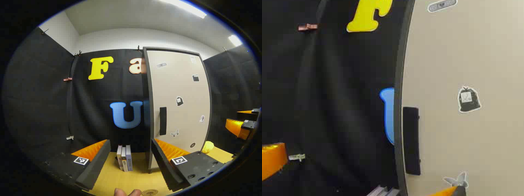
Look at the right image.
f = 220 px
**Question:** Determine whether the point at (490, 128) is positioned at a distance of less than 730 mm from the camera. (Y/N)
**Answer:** Y

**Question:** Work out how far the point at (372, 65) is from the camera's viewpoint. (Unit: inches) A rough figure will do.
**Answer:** Depth: 40 in.

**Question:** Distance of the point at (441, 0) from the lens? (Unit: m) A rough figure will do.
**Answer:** About 0.41 m from the camera.

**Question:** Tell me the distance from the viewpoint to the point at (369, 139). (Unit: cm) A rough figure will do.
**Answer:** Somewhere near 101 cm.

